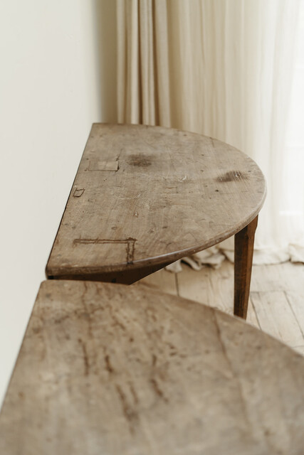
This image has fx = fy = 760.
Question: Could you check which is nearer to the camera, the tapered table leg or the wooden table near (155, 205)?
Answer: The wooden table is in front.

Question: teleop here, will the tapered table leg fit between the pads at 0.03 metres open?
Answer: No

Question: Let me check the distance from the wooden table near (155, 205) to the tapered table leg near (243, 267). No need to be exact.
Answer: 0.5 metres or so.

